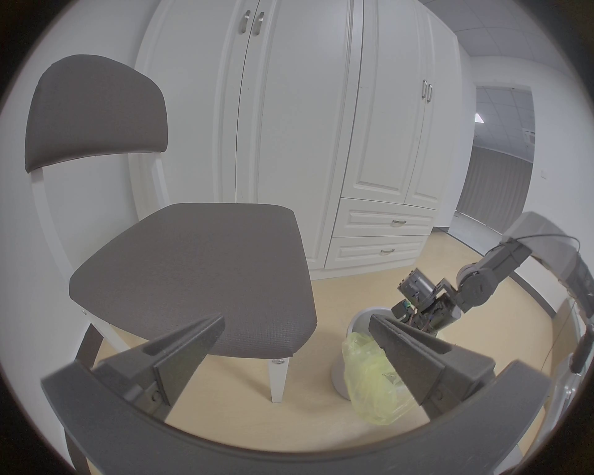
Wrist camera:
Along the viewing direction, how far away is point (x=394, y=248)? Answer in cm.
=> 87 cm
What distance separates point (x=278, y=140) from the camera? Answer in cm.
=> 47 cm
From the camera, how far is point (x=281, y=337)? Answer in cm.
=> 12 cm
delta depth point (x=306, y=158) vs point (x=207, y=166)? Answer in cm.
=> 7 cm
Find the depth of point (x=360, y=279). Answer in cm.
=> 87 cm
What's the z-distance of point (x=248, y=259) from the camera? Answer in cm.
=> 20 cm
What distance is there between point (x=306, y=158) and point (x=278, y=140)? Answer in cm.
=> 12 cm
